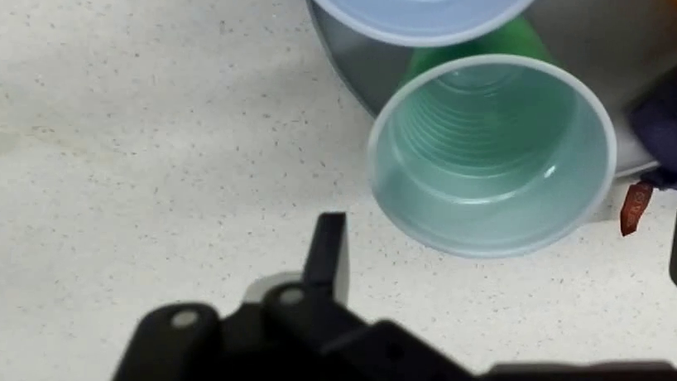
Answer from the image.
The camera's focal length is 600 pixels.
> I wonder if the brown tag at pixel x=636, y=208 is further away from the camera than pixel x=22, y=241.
No.
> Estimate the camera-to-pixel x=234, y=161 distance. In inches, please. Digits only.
15.1
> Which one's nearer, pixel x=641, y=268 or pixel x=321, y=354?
pixel x=321, y=354
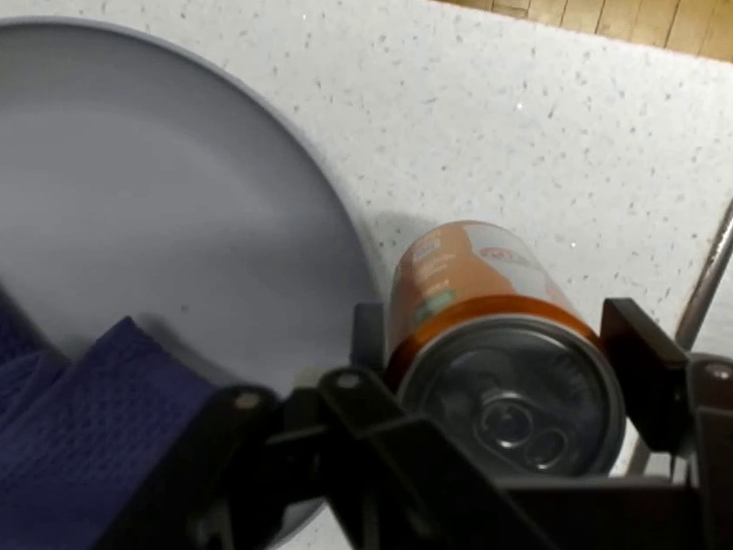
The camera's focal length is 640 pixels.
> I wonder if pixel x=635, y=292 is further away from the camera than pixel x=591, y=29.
No.
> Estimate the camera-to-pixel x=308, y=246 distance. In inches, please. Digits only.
10.9
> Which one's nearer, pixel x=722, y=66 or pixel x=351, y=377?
pixel x=351, y=377
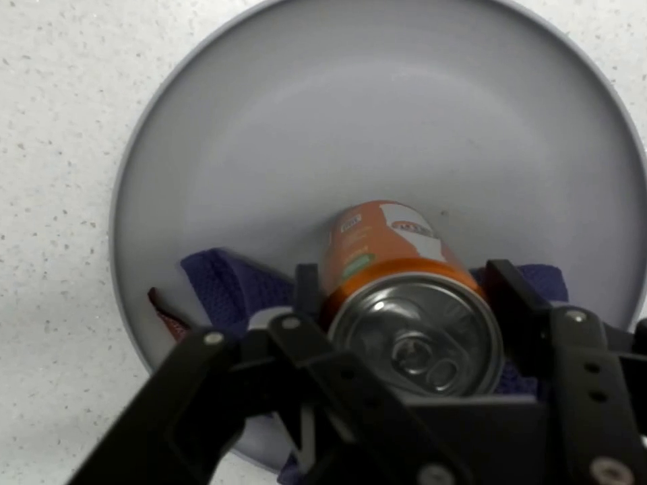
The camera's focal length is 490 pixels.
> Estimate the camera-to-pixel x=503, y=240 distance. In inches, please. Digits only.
9.9
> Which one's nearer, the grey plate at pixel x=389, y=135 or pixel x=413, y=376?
pixel x=413, y=376
